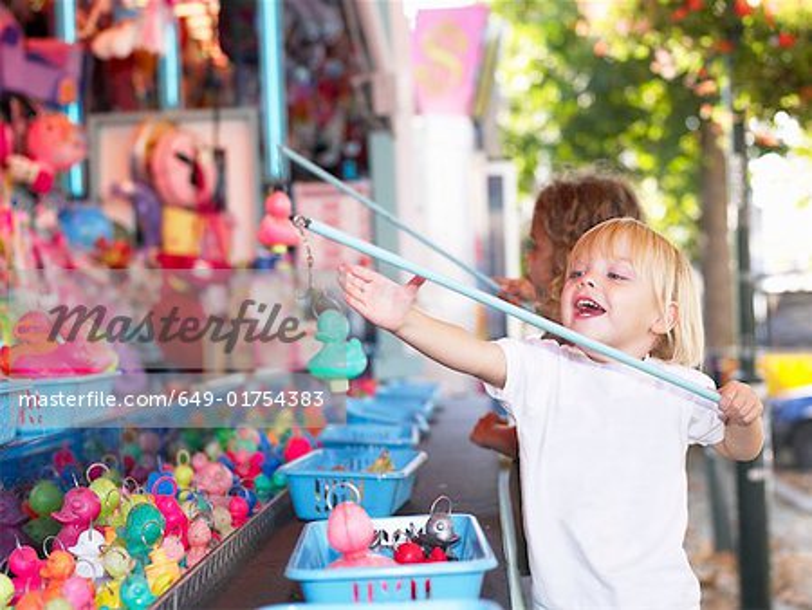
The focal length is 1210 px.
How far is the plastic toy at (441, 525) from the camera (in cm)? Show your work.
Edges: (442, 495), (442, 548)
Actual size ≈ 9.6 cm
Size in pixels = 548 - 495 = 53 px
Distance from the camera = focal length × actual size / size in pixels = 1210 × 9.6 / 53 = 219.2 cm
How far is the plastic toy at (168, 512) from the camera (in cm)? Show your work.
Edges: (161, 476), (185, 548)
Actual size ≈ 15.3 cm
Size in pixels = √((185 - 161)² + (548 - 476)²) = 76 px
Distance from the camera = focal length × actual size / size in pixels = 1210 × 15.3 / 76 = 243.6 cm
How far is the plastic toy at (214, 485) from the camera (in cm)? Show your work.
Edges: (214, 462), (214, 504)
Actual size ≈ 10.1 cm
Size in pixels = 504 - 462 = 42 px
Distance from the camera = focal length × actual size / size in pixels = 1210 × 10.1 / 42 = 291.0 cm
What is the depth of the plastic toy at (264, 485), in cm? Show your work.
Edges: (262, 473), (264, 501)
Actual size ≈ 6.9 cm
Size in pixels = √((264 - 262)² + (501 - 473)²) = 28 px
Distance from the camera = focal length × actual size / size in pixels = 1210 × 6.9 / 28 = 298.2 cm
